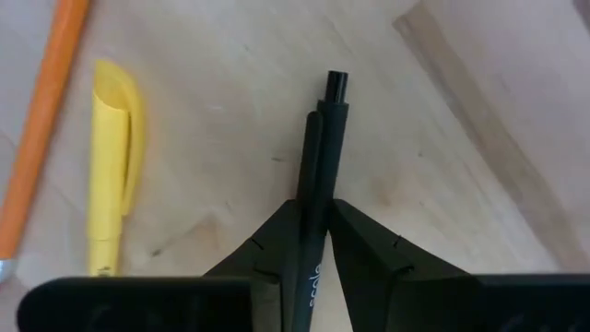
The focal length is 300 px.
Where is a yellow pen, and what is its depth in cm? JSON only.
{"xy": [117, 112], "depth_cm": 8.4}
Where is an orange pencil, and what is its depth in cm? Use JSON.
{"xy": [68, 15], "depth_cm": 7.9}
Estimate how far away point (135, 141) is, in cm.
8.7
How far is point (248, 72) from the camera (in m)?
0.081
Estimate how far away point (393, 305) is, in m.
0.061
